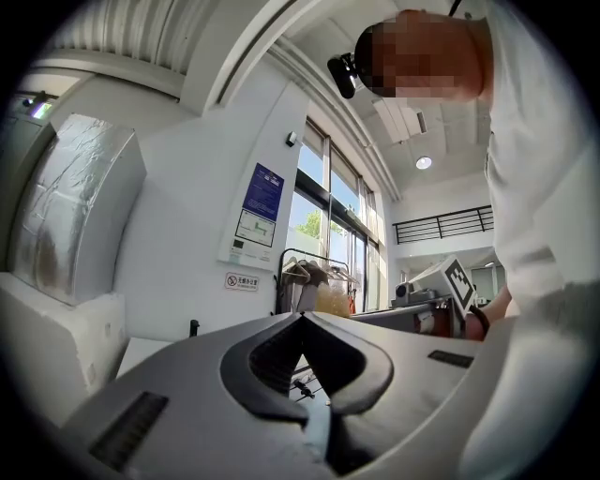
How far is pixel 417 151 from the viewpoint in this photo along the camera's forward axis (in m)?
3.309

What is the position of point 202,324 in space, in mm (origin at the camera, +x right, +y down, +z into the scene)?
(-605, 514, 686)

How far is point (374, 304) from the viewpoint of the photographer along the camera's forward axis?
3172 mm

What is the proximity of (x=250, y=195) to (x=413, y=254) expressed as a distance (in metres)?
4.897

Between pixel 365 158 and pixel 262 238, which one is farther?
pixel 365 158

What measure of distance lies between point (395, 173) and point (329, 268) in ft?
17.547

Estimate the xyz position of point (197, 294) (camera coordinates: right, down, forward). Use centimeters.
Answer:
(-62.3, 32.4, 70.9)

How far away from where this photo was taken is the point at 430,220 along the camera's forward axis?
11.844 feet

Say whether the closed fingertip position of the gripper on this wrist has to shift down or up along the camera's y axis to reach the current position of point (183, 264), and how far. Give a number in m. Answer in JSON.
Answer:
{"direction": "down", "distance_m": 0.085}

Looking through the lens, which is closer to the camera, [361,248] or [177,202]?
[177,202]

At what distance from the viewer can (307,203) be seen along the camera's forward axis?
2065mm

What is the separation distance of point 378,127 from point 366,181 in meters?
1.627

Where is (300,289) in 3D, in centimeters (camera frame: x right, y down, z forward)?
(-0.3, 41.8, 118.6)

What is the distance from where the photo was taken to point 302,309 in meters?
1.107

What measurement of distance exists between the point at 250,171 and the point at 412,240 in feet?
16.462

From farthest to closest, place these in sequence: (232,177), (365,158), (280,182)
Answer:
(365,158) → (280,182) → (232,177)

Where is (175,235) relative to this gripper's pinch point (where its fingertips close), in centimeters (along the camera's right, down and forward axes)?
(-74.0, -8.5, 55.7)

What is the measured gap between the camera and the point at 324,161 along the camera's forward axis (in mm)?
2621

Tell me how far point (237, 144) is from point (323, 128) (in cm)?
269.2

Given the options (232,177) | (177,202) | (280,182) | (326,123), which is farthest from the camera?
(326,123)

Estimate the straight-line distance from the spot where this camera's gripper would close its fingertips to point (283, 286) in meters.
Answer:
1.085

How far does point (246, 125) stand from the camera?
1.080m

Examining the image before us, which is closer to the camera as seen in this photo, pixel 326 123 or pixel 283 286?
pixel 283 286

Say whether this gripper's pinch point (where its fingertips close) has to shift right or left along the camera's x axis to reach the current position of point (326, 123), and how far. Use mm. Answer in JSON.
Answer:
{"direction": "right", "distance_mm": 569}

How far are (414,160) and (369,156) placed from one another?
201.6 cm

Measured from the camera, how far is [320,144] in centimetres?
276.3

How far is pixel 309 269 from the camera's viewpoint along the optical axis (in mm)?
1189
